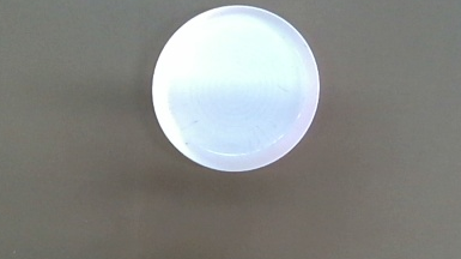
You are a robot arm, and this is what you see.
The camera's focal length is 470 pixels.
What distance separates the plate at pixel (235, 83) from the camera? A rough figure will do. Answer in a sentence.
The depth of the plate at pixel (235, 83) is 52 centimeters.
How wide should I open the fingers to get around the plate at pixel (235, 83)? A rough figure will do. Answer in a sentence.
For the plate at pixel (235, 83), the width is 18 centimeters.
